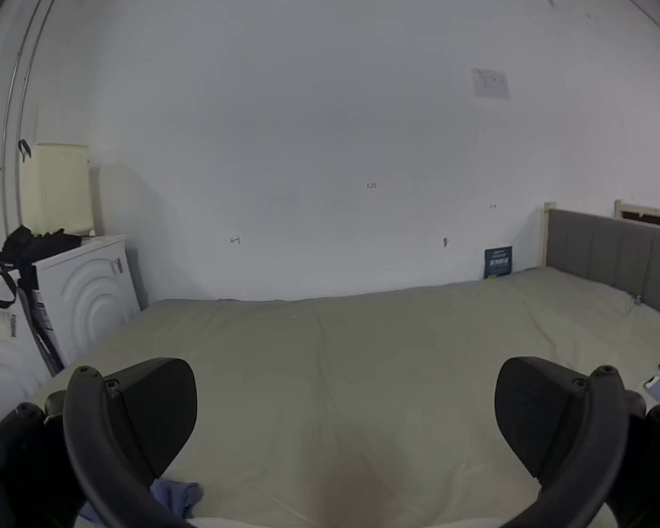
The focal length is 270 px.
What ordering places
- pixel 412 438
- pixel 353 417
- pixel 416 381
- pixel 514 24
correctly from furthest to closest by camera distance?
pixel 514 24
pixel 416 381
pixel 353 417
pixel 412 438

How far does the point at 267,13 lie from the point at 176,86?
1.945 ft

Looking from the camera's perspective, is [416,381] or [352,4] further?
[352,4]

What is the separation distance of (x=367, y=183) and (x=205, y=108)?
86.2 centimetres

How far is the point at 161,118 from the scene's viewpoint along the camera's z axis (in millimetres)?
1048

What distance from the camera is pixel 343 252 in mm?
1213

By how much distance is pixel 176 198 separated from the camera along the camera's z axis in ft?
3.812

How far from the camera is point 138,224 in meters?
1.202

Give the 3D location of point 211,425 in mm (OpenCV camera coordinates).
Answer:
(-258, 356, 481)

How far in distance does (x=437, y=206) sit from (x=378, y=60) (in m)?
0.758

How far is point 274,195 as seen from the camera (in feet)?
3.774

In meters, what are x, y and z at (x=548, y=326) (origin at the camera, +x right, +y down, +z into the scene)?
(0.683, 0.224, 0.643)

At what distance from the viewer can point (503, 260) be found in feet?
3.969

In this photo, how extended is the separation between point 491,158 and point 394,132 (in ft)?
1.699

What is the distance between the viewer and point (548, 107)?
38.22 inches

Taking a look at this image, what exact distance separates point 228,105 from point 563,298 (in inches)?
65.58

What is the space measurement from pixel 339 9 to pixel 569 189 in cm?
163.1

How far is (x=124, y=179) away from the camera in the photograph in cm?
113.6

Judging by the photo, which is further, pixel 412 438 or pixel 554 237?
pixel 554 237

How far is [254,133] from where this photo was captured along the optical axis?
3.526 ft

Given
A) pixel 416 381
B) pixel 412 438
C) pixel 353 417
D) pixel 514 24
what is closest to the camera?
pixel 412 438

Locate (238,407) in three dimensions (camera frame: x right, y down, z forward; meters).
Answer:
(-0.213, 0.335, 0.542)

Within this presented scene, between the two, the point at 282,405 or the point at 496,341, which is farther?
the point at 496,341
